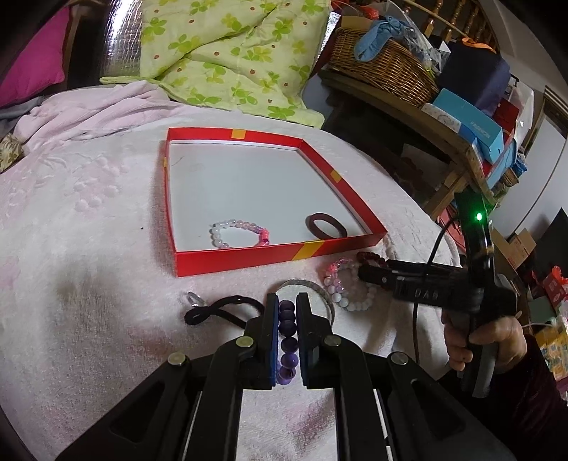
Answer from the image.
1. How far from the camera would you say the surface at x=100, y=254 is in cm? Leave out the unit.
14.8
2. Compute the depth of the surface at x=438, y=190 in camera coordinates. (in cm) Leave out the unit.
62.7
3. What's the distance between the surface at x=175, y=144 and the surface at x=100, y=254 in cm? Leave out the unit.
22.7
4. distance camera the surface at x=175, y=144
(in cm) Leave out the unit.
29.6
